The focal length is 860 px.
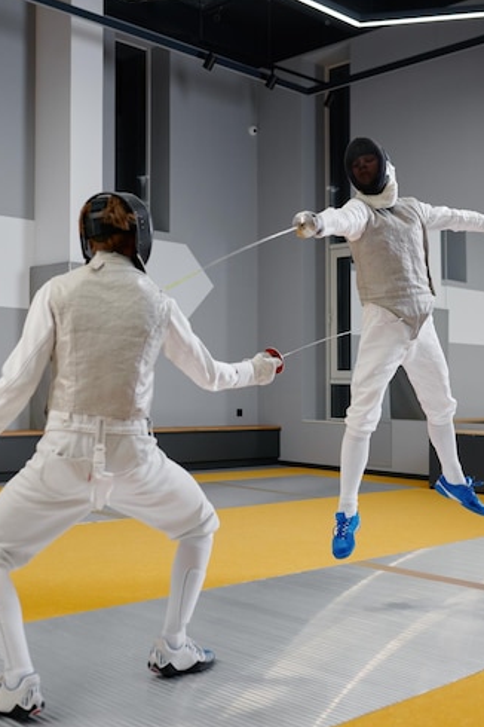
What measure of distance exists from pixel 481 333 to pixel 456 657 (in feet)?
14.5

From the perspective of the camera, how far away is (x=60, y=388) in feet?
6.32

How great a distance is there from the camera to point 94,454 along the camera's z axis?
188cm

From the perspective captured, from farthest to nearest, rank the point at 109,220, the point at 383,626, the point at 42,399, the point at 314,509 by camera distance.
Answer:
the point at 42,399 → the point at 314,509 → the point at 383,626 → the point at 109,220

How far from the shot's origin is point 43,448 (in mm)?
1894

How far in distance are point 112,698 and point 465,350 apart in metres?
5.00

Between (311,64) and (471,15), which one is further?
(311,64)

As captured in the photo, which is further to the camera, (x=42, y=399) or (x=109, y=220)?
(x=42, y=399)

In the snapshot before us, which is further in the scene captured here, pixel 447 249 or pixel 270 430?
pixel 270 430

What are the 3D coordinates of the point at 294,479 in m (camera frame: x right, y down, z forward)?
(0.42, 0.93, 6.87)

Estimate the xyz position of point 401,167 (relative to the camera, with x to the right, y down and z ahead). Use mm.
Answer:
(1350, -1657, 7261)

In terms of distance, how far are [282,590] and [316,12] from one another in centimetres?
559

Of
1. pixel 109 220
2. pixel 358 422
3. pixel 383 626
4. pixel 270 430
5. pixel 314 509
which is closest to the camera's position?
pixel 109 220

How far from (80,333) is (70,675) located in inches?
35.0

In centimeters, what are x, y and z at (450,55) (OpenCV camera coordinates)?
(168, -248, 692)

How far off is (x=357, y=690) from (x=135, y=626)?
80 cm

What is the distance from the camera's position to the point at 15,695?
1864mm

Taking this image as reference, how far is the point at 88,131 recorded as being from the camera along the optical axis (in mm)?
6708

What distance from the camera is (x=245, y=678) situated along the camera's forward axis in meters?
2.16

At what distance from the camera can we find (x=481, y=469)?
233 inches

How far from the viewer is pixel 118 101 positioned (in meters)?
7.71

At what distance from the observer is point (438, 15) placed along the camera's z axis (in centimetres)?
563

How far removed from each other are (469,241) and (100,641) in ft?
16.4
